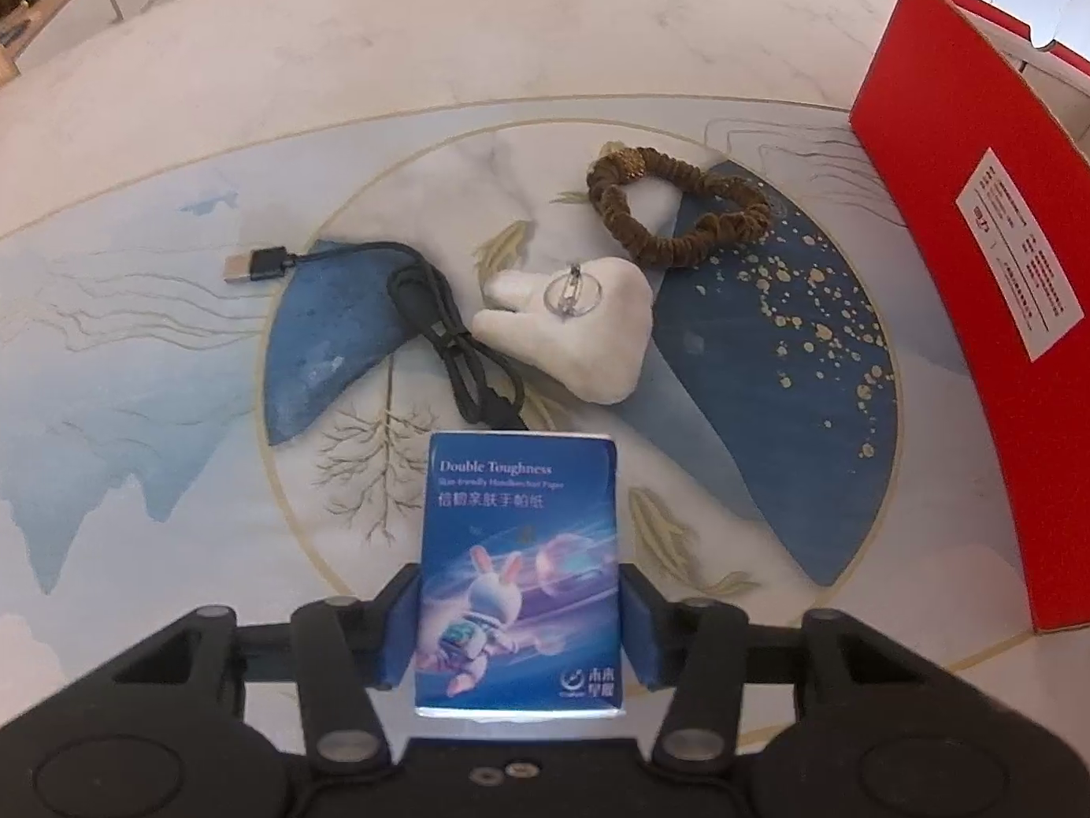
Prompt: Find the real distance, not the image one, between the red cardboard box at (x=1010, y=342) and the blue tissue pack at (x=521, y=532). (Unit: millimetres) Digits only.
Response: 211

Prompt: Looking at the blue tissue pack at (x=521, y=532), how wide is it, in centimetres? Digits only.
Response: 5.0

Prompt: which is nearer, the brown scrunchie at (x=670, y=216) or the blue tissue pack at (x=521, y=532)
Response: blue tissue pack

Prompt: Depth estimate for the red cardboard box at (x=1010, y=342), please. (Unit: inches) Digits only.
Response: 7.0

